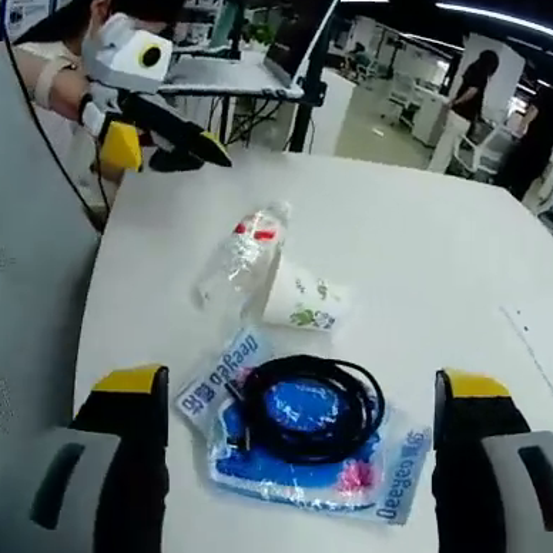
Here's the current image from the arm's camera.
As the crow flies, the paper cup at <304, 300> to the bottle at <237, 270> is 6.8 cm.
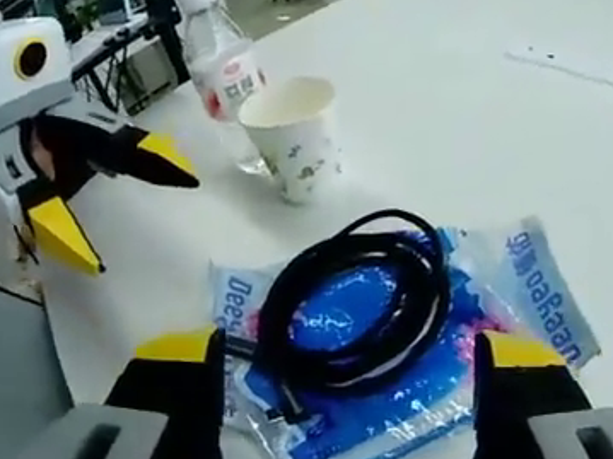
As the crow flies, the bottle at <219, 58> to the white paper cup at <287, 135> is 9.2 cm.
